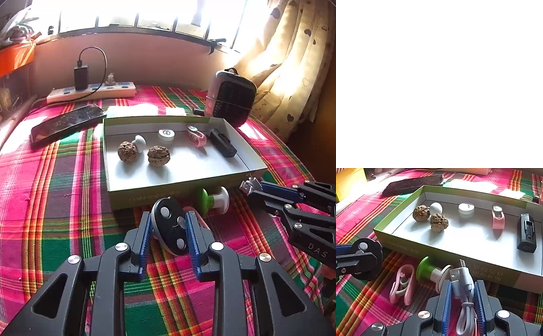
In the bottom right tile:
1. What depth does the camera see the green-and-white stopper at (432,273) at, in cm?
16.6 centimetres
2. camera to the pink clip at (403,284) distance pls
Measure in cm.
17.3 centimetres
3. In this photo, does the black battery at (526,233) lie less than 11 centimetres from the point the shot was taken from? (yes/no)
no
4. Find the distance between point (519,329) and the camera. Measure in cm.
6.2 centimetres
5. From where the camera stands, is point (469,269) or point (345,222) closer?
point (469,269)
